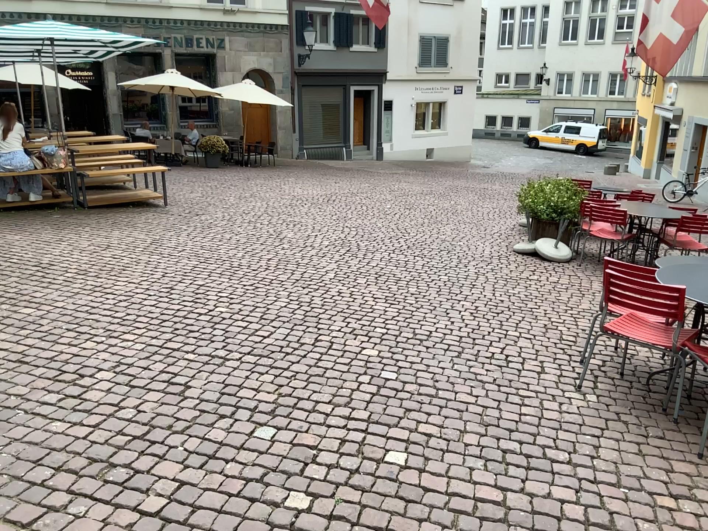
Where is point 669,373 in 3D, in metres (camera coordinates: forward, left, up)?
(3.67, -2.00, -0.67)

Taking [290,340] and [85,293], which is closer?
[290,340]

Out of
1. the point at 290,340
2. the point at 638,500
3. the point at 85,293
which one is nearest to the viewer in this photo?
the point at 638,500

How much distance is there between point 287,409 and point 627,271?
2.03 meters

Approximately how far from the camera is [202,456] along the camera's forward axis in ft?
8.17

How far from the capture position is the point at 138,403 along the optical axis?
2.88 metres

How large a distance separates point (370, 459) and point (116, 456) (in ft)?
3.51

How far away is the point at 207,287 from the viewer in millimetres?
4746

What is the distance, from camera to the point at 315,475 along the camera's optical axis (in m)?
2.41

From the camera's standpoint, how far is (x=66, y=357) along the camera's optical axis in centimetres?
334

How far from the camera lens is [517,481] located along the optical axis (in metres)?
2.47

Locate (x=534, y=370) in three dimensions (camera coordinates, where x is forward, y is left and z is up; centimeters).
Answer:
(357, -113, -64)

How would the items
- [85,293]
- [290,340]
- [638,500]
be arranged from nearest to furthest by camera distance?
[638,500], [290,340], [85,293]

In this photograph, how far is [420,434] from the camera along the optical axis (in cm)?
278

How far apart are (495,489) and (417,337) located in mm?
1646

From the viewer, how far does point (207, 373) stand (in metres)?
3.26

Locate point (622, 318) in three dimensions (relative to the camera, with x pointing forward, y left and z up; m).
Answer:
(3.25, -1.51, -0.29)

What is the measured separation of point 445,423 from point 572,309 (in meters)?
2.41

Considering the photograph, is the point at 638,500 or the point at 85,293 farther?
the point at 85,293

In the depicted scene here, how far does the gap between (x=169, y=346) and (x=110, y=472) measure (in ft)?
4.24

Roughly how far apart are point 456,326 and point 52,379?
103 inches

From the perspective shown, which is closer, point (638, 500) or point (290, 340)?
point (638, 500)

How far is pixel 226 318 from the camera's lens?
411 cm
